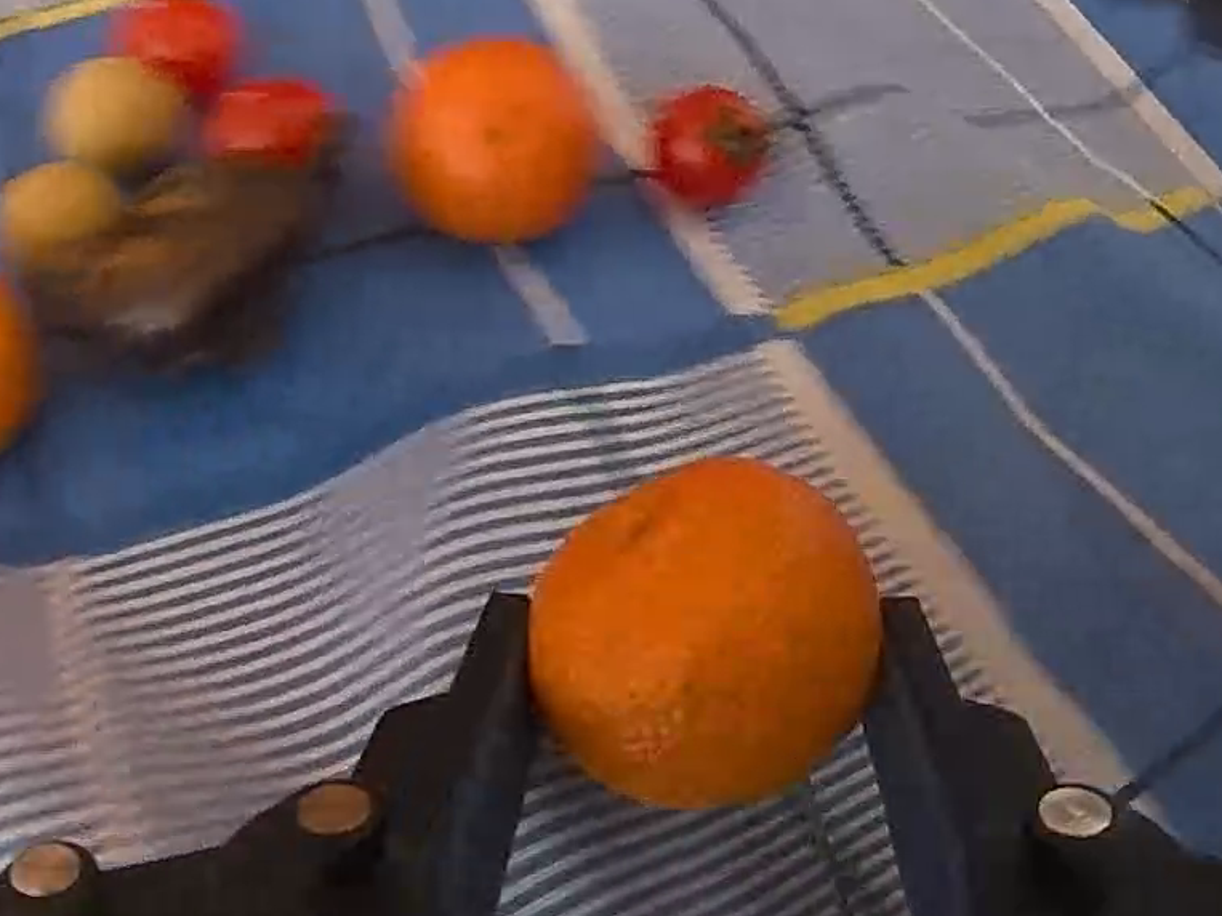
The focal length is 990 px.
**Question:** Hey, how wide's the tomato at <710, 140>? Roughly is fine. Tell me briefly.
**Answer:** 23 millimetres

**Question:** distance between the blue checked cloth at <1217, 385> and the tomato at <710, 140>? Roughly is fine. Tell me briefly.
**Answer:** Somewhere around 120 millimetres.

